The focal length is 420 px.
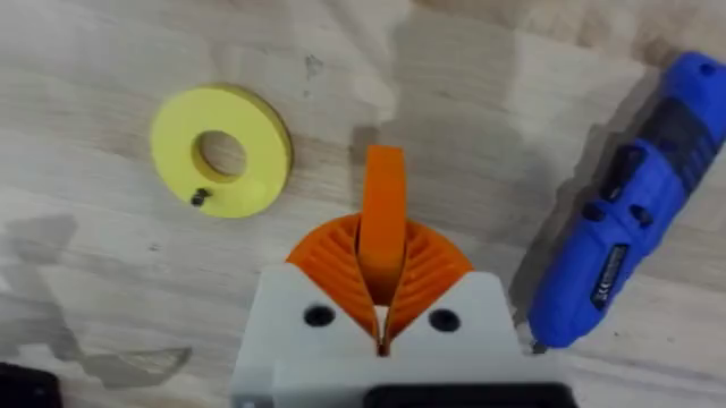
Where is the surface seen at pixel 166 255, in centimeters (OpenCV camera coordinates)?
(-15.9, 4.6, 32.8)

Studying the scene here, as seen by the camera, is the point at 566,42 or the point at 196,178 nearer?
the point at 566,42

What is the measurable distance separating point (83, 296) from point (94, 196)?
10.3 centimetres

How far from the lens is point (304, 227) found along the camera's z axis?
1.024ft

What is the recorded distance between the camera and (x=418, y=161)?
0.285m

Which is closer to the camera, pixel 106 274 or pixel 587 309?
pixel 587 309

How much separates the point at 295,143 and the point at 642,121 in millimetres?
227

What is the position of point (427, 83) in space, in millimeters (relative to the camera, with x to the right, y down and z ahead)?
(37, -72, 260)

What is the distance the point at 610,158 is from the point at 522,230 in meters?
0.076

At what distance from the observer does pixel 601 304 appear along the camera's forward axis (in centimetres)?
27.9

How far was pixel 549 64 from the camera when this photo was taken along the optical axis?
9.94 inches

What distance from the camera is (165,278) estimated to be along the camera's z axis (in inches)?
13.33

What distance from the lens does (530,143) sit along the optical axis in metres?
0.277

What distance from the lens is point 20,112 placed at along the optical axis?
0.276 meters

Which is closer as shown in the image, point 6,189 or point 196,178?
point 196,178

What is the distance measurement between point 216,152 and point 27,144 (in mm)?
132

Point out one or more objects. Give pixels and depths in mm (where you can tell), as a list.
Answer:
- wedge (383, 215)
- small screw (200, 197): 274 mm

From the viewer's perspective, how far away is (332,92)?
0.264 meters
